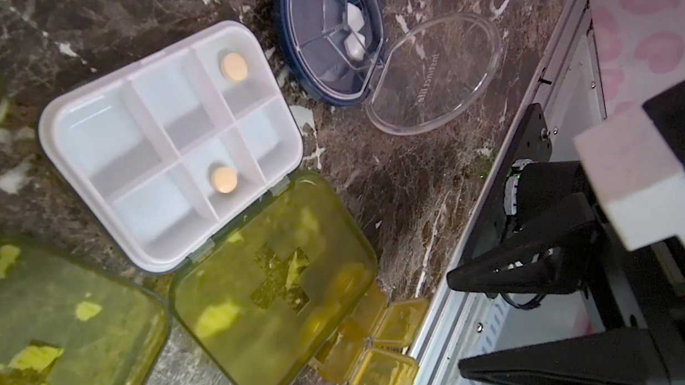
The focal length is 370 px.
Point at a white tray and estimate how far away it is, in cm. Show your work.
Location: (139, 133)
Opposite edges: (87, 205), (266, 61)
Apparent size = sqrt((266 - 87)^2 + (205 - 61)^2) = 230 px
Physical size: about 9.3 cm
Depth = focal length * physical size / apparent size = 370 * 9.3 / 230 = 15.0 cm
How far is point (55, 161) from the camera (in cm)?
12.3
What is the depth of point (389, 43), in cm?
24.8
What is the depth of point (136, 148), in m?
0.138
